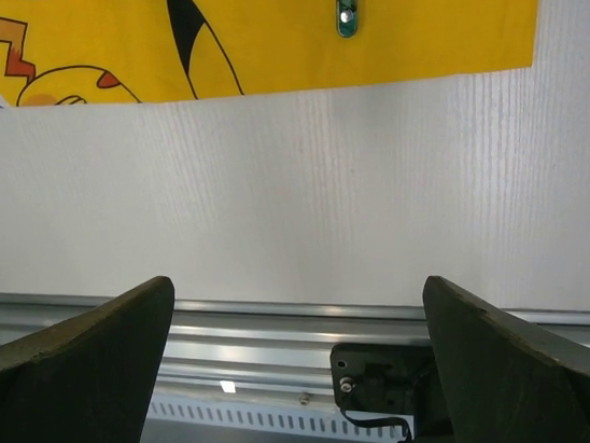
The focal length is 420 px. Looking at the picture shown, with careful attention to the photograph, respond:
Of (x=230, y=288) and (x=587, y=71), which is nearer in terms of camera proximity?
(x=587, y=71)

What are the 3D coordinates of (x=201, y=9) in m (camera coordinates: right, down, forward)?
(-0.059, -0.135, 0.270)

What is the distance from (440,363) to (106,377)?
0.312 feet

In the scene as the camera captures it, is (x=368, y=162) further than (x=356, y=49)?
Yes

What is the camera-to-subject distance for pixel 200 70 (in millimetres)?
288

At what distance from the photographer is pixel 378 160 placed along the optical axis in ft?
0.94

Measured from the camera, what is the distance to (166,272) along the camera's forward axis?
37.4 centimetres

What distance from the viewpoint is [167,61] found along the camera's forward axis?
0.29 m

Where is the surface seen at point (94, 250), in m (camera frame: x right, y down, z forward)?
(-0.181, 0.026, 0.383)

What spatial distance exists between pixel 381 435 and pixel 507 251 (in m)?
0.22

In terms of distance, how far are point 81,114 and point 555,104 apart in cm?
32.9

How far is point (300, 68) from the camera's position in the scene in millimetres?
272

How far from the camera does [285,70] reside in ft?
0.90

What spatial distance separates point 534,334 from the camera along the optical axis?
0.297ft

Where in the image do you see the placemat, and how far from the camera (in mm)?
[286,27], 263 mm

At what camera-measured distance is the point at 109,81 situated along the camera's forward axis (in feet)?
1.00

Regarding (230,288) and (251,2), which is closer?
(251,2)

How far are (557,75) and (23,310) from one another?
1.683ft
